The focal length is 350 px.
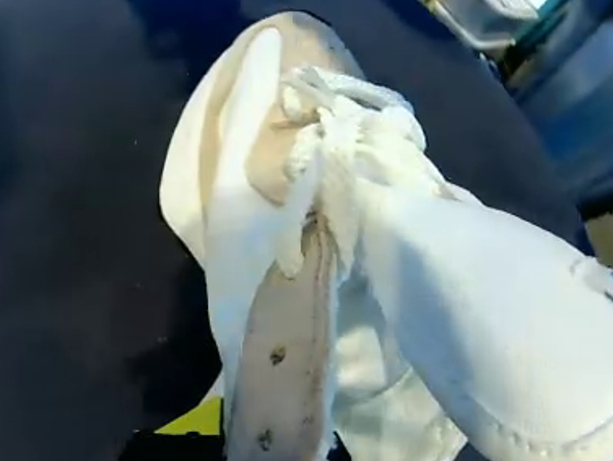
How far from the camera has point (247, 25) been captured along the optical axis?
30.4 cm

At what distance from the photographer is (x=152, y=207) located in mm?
234

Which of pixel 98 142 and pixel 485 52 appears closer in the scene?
pixel 98 142

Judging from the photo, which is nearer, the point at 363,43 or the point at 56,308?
the point at 56,308

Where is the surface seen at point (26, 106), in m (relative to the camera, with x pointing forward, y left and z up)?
(0.238, 0.262, 0.133)

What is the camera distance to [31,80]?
0.247m

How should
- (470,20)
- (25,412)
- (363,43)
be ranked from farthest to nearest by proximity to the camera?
(470,20) > (363,43) > (25,412)

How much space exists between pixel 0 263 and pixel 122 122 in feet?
0.520

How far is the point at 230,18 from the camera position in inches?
11.95

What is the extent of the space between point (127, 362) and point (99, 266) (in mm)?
73

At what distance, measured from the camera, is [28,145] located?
228 mm

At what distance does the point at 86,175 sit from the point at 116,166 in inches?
1.03

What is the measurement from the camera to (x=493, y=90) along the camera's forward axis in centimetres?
34.4

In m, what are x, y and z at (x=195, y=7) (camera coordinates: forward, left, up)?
(0.304, 0.104, 0.246)

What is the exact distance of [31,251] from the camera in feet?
0.673

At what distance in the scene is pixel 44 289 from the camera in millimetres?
200

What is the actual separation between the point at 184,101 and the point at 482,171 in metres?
0.278
